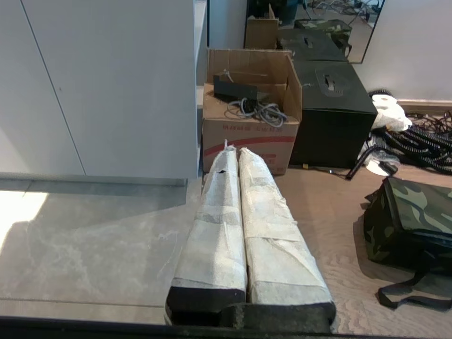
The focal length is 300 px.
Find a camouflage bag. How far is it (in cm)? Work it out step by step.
Location: (436, 227)
Opposite edges: (435, 308), (437, 186)
Apparent span = sqrt((437 - 435)**2 + (308 - 186)**2) = 122 px
Real span ~ 31.7 cm
Distance from the camera = focal length * real span / apparent span = 300 * 31.7 / 122 = 78.0 cm
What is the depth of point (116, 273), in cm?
81.9
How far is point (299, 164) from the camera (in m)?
1.138
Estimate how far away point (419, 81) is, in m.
1.312
